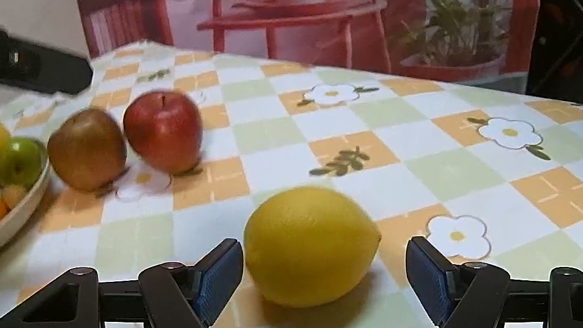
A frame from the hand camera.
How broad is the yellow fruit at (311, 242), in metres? about 0.050 m
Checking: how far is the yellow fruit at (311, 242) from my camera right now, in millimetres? about 146 mm
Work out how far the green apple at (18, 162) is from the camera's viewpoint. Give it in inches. about 10.6 in
